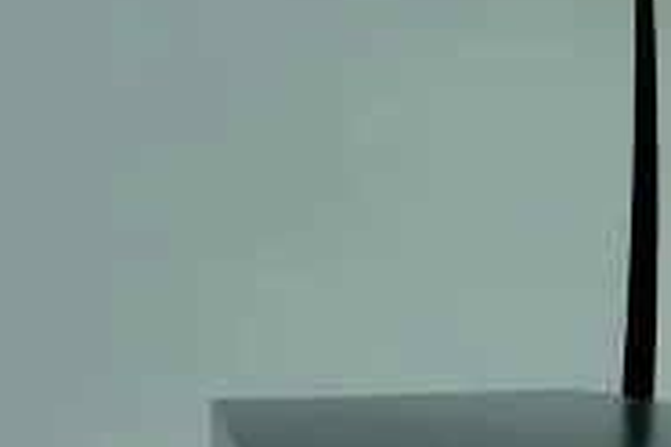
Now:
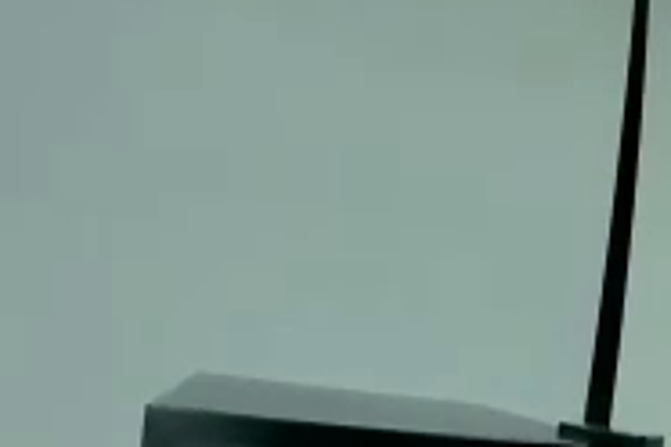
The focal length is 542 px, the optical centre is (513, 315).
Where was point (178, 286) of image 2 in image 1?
[133, 285]
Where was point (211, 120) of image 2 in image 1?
[155, 65]
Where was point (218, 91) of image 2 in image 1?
[162, 28]
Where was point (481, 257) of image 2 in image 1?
[504, 217]
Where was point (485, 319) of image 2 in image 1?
[515, 289]
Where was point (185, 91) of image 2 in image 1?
[119, 31]
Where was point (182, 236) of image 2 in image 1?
[130, 218]
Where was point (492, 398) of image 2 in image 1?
[531, 380]
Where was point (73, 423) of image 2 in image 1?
out of view
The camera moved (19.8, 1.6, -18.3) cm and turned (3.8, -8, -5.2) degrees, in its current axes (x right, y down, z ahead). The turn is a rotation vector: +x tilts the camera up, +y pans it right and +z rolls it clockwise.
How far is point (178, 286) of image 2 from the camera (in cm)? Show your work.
Match in image 1: (133, 285)
Lens distortion: too large to triangulate
Depth ≈ 94.1 cm
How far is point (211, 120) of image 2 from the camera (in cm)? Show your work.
Match in image 1: (155, 65)
Lens distortion: too large to triangulate
Depth ≈ 96.7 cm
